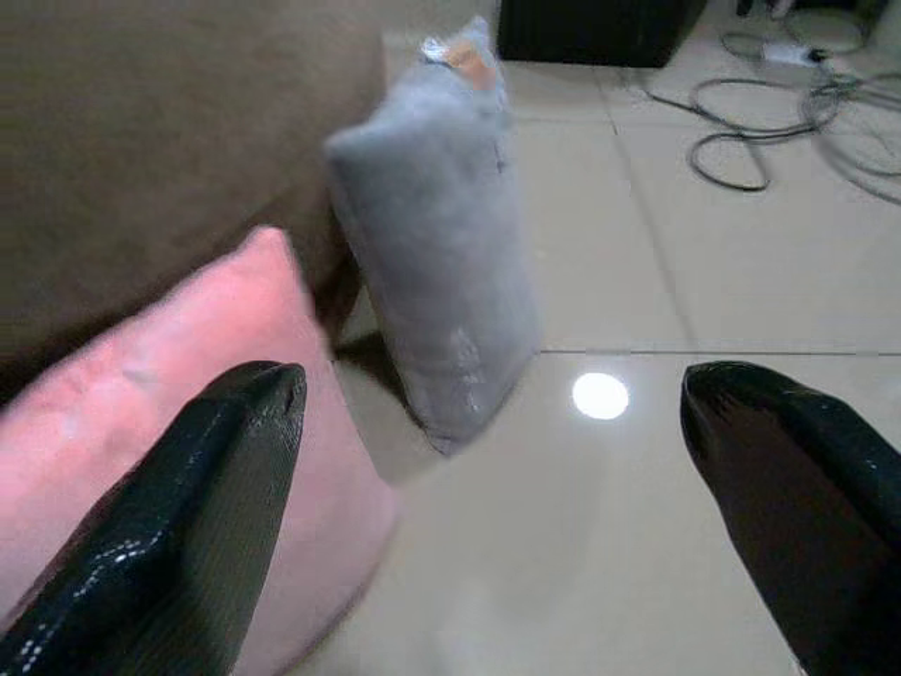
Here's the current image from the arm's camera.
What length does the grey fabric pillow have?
My estimate is 40 cm.
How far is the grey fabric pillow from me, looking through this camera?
50 cm, roughly.
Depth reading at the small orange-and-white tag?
It's about 52 cm away.
